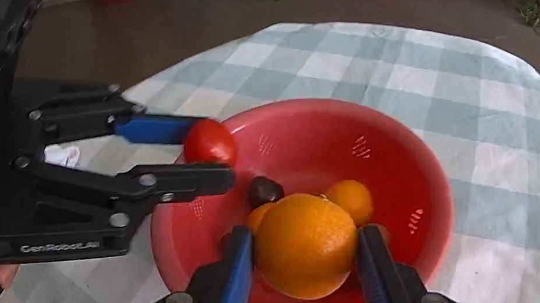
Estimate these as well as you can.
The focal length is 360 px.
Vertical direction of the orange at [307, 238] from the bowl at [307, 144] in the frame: down
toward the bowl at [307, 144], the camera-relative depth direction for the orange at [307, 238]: farther
